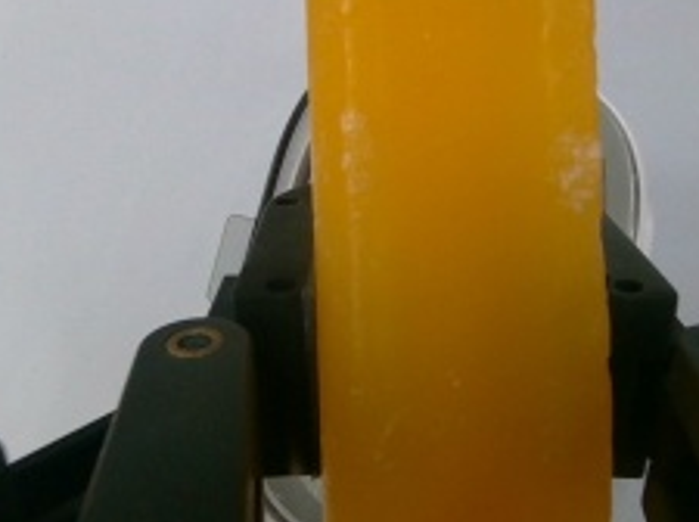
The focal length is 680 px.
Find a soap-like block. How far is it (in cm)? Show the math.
Position in the image: (452, 60)
Opposite edges: (318, 264), (601, 255)
Size in pixels = sqrt((601 - 318)**2 + (264 - 255)**2) = 283 px
Real size ~ 3.3 cm
Depth = focal length * real size / size in pixels = 680 * 3.3 / 283 = 7.9 cm
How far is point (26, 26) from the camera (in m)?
0.231
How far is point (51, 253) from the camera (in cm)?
22.1
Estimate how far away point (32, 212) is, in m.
0.223
